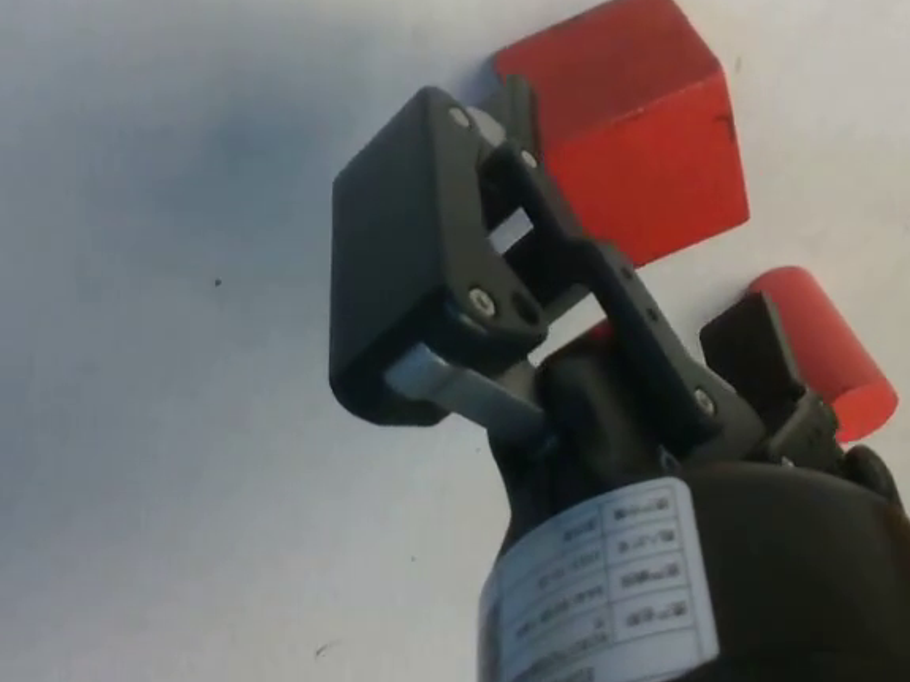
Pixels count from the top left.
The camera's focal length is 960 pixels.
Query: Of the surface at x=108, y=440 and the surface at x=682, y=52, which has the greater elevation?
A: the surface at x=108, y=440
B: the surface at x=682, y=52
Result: B
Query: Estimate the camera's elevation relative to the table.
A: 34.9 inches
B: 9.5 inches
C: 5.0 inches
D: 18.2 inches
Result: B
